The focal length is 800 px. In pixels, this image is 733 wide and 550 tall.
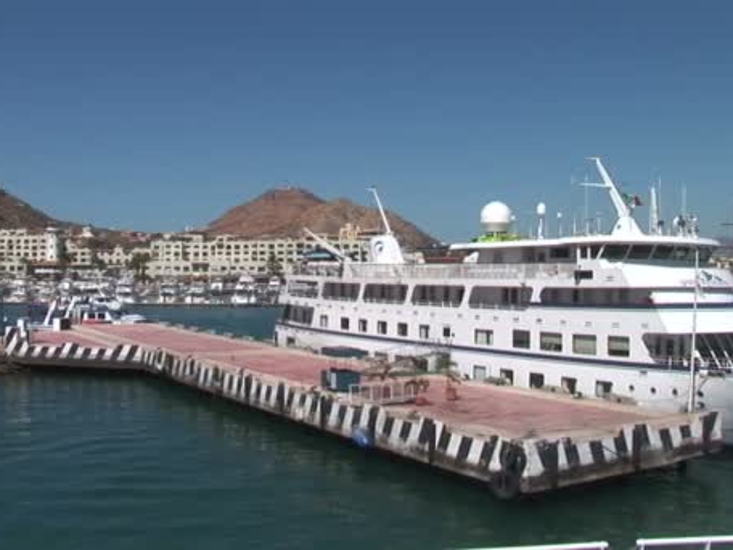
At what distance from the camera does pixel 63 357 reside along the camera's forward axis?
157ft

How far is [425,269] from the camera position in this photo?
1477 inches

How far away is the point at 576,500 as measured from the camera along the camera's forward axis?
70.9 feet

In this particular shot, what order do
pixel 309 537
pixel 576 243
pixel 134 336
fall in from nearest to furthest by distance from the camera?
pixel 309 537
pixel 576 243
pixel 134 336

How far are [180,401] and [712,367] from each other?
81.5ft

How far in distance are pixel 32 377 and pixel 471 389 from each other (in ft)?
94.8

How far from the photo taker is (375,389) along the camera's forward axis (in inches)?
1114

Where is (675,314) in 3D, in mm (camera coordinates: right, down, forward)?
(10796, 1376, 27560)

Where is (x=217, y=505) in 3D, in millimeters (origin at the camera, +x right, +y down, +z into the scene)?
(-4078, 6335, 22071)

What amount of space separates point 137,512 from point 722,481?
17.0 m

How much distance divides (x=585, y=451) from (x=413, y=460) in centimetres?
565

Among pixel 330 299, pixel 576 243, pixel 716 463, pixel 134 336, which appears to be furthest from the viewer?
pixel 134 336

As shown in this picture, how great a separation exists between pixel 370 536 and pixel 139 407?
21575mm

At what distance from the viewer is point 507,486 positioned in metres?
20.7

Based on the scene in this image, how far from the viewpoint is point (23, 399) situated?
130 feet

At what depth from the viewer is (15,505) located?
22.1m

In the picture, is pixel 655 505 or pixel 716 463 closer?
pixel 655 505

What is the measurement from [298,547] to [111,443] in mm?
13854

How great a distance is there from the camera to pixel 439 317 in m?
36.3

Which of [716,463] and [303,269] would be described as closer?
[716,463]

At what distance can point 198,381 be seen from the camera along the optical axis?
39.7 meters

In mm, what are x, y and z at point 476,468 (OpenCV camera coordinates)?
(3006, 5286, 21715)

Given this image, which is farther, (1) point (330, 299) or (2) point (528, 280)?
(1) point (330, 299)
